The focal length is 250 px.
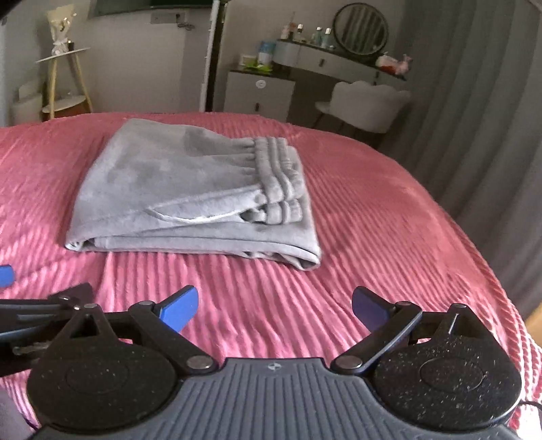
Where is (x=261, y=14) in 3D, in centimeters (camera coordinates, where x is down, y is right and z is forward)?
(-148.8, -8.4, 128.9)

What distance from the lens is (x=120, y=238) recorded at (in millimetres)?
260

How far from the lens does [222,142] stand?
0.366 m

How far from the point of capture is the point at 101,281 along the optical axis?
23.1cm

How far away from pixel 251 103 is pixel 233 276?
4.676 feet

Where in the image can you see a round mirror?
[360, 28]

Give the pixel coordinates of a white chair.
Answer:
(366, 105)

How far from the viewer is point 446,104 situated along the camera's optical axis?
3.521ft

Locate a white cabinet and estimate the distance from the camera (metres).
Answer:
(261, 94), 1.400 metres

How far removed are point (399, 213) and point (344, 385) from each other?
46.0cm

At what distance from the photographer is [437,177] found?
47.23 inches

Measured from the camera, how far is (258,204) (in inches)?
11.64

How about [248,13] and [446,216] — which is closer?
[446,216]

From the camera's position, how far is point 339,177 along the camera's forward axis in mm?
497

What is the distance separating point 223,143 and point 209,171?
7.3 cm

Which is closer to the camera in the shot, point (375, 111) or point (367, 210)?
point (367, 210)

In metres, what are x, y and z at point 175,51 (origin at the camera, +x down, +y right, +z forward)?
(-1.320, -0.738, 1.450)

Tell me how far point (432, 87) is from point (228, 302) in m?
1.694

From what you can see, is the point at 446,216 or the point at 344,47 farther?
the point at 344,47

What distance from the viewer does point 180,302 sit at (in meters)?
0.105
